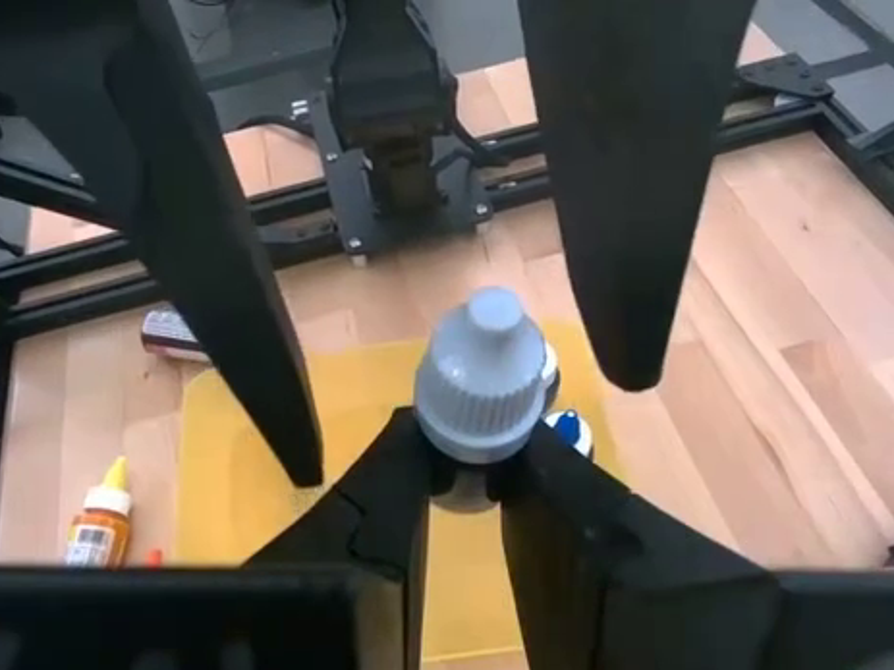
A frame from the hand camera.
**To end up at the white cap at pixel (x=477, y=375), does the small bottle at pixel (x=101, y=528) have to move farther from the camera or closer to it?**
Closer

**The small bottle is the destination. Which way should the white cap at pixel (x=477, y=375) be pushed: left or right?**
Left

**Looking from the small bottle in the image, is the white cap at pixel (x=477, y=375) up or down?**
Up

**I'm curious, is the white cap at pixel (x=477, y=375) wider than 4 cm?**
Nope

